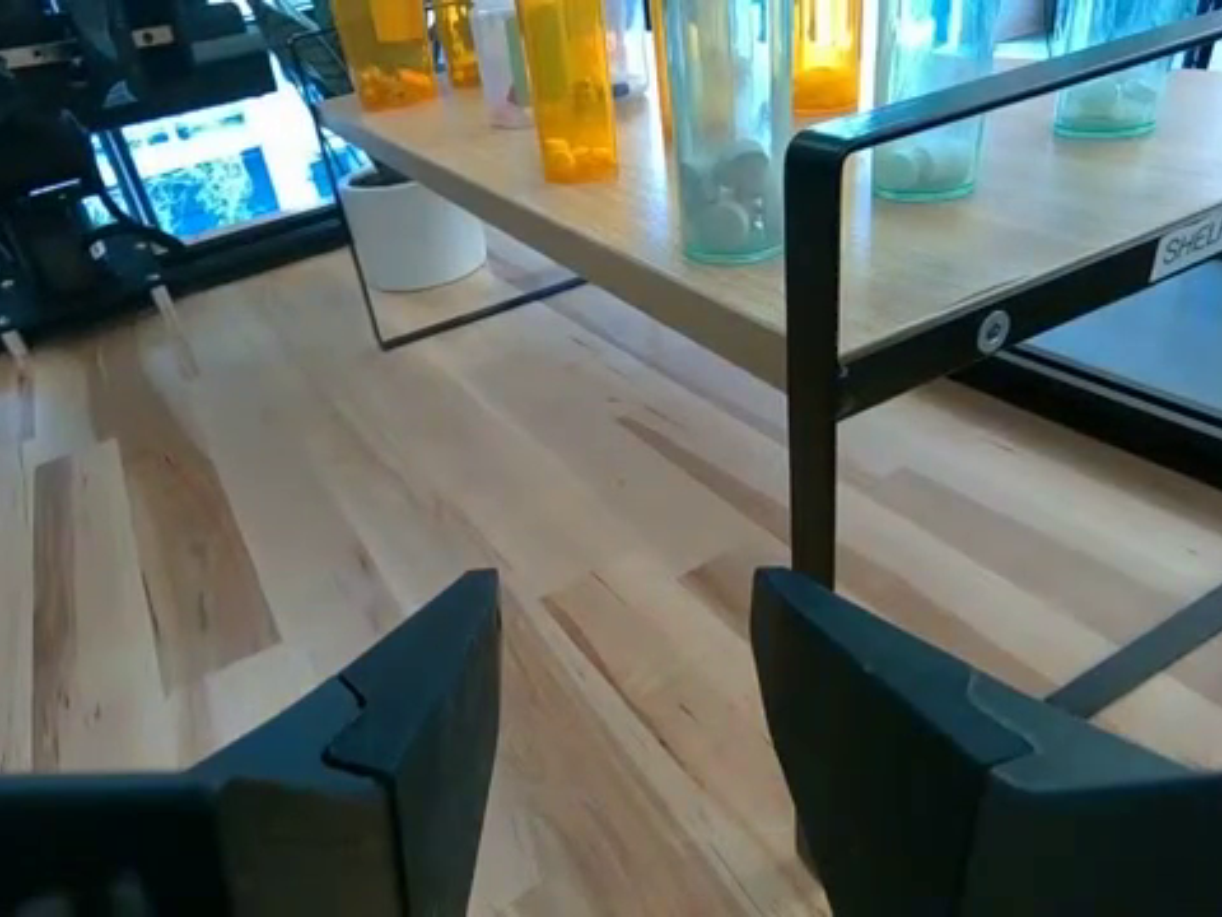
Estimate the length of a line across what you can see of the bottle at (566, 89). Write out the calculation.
True size ≈ 2.2 cm
Edge pixels: (530, 93), (608, 85)
Apparent size = √((608 - 530)² + (93 - 85)²) = 78 px
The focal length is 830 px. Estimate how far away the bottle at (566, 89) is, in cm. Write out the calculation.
Distance from the camera = focal length · true size / apparent size = 830 · 2.2 / 78 = 23.4 cm
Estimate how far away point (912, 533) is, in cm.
30.8
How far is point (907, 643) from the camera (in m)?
0.082
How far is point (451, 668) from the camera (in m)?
0.076
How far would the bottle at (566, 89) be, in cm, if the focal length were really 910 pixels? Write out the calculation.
Distance from the camera = focal length · true size / apparent size = 910 · 2.2 / 78 = 25.7 cm
